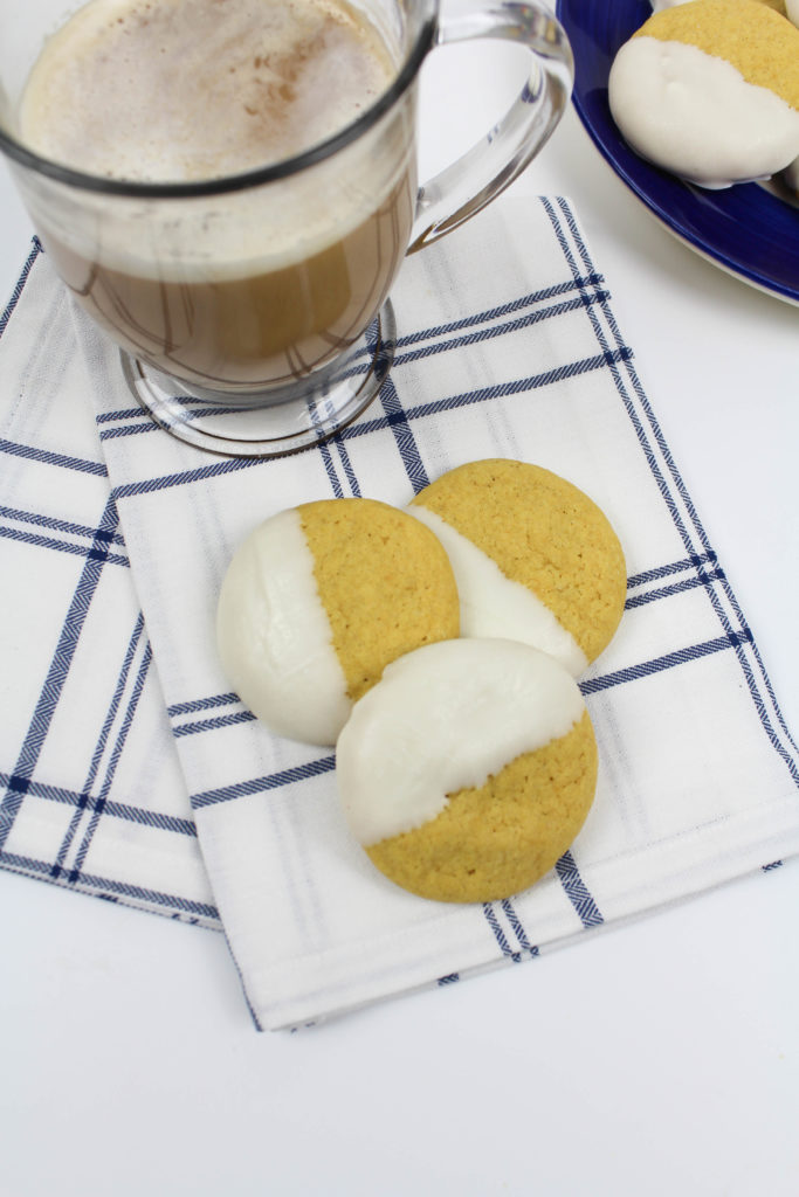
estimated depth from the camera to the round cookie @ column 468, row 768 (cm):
36
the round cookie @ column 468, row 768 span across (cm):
6
